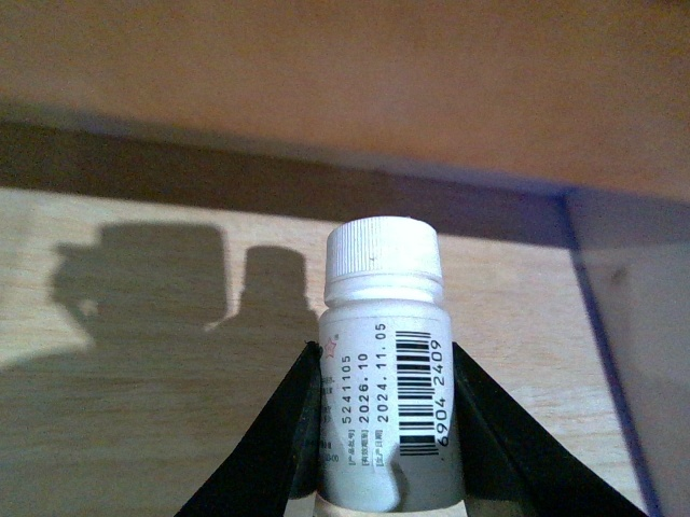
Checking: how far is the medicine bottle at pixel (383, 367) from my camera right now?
8.0 cm
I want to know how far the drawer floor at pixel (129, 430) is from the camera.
15.5 cm
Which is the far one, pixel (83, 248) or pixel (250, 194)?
pixel (250, 194)
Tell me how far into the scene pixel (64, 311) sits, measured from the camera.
16.5 cm
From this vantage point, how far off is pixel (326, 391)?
8.4 cm
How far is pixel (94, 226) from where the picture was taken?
18.2 cm
